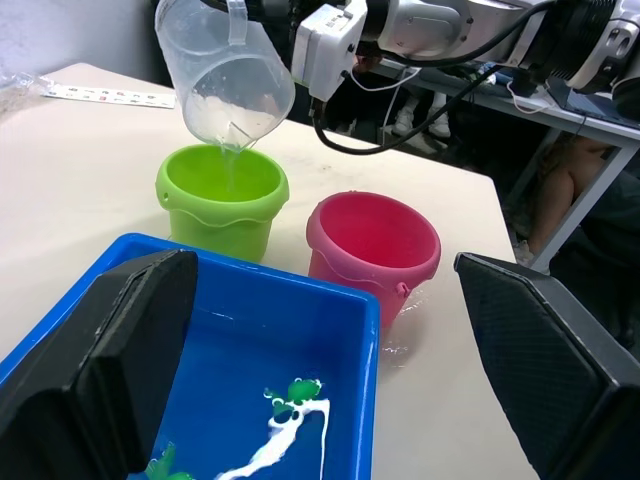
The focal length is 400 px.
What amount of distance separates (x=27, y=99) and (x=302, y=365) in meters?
0.616

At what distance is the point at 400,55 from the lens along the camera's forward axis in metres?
0.310

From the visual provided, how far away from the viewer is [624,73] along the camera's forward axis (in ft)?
0.962

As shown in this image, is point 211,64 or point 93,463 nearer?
point 93,463

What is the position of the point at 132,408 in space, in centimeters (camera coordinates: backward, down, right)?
(-6.1, 2.6, -2.9)

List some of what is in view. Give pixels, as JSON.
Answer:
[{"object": "cup", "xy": [225, 76]}]

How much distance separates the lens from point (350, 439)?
206 mm

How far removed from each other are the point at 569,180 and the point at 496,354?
127.1 cm

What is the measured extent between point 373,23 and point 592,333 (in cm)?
27.8

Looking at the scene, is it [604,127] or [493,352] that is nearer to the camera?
[493,352]

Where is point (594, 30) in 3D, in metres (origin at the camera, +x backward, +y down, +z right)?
(-0.281, -0.155, 0.201)

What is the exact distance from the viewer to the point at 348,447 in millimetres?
206

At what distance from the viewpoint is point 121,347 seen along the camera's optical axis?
0.058 metres

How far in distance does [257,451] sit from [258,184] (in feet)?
0.751

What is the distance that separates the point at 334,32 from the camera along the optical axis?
8.80 inches

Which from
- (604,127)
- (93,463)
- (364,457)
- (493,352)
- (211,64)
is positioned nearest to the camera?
(93,463)

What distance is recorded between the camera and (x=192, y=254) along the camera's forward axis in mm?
95

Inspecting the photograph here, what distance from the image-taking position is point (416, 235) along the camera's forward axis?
356 mm
